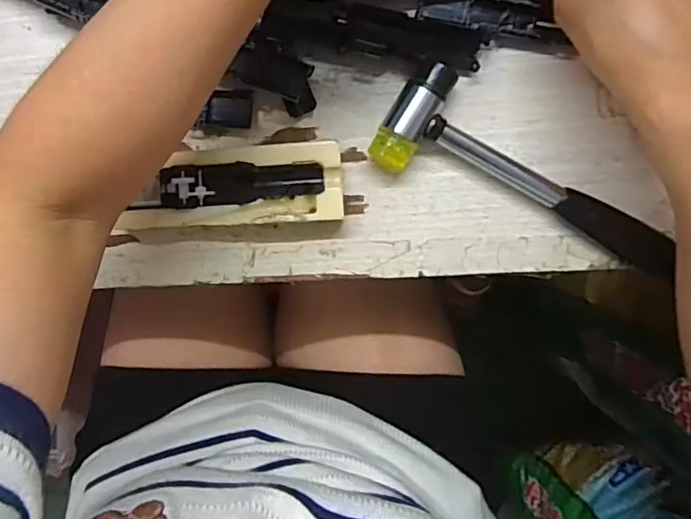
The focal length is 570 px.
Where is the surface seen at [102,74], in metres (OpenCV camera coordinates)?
(-0.092, -0.070, 0.199)

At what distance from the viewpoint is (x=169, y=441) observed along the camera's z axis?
0.407 meters

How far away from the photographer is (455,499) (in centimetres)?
43.3

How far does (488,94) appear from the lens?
34.1 cm

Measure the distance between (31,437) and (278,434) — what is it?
0.230 metres

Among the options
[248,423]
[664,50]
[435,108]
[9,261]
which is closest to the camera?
[9,261]

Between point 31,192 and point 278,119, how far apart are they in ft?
0.554

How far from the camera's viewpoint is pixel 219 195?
0.324 m

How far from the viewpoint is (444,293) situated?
93.3cm

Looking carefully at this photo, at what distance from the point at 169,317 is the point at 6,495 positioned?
317 millimetres

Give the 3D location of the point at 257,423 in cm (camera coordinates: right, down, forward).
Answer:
(-6.3, 11.1, 40.7)

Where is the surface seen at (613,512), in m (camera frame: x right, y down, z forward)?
(0.333, 0.316, 0.855)

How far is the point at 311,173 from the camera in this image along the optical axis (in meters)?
0.326

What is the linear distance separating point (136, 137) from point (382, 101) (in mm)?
168

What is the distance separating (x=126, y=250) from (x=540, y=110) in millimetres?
263

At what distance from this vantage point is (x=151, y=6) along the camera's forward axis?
199mm

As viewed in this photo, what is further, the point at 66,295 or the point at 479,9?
the point at 479,9

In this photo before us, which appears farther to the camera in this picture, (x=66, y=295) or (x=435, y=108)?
(x=435, y=108)

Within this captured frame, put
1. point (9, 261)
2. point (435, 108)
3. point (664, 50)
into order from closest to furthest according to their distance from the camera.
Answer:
point (9, 261)
point (664, 50)
point (435, 108)

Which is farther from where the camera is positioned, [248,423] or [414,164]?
[248,423]

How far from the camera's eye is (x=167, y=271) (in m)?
0.355

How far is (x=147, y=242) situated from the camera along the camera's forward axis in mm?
350

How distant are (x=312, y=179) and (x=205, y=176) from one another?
62 mm
